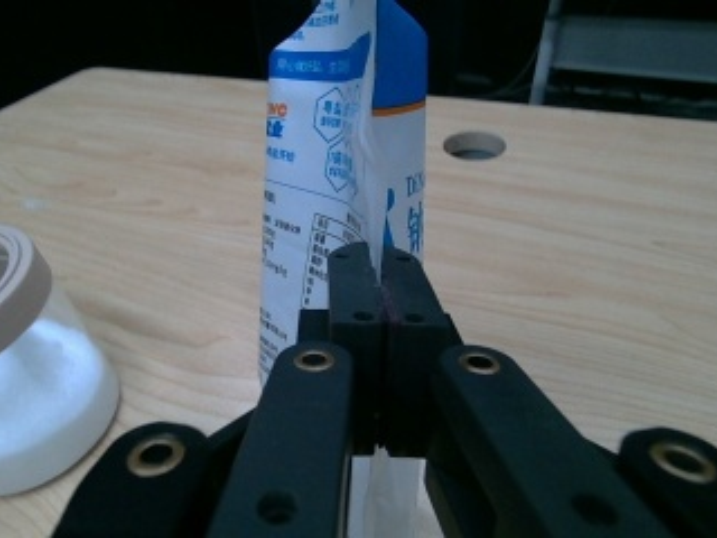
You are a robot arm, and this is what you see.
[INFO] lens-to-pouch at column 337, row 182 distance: 120 millimetres
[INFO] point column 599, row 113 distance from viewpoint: 425 millimetres
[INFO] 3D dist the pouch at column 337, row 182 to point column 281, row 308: 45 millimetres
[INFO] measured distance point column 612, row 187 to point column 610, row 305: 118 millimetres
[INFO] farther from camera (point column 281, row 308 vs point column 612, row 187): Point column 612, row 187
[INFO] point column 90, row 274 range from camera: 314 millimetres
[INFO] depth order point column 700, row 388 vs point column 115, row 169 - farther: Point column 115, row 169
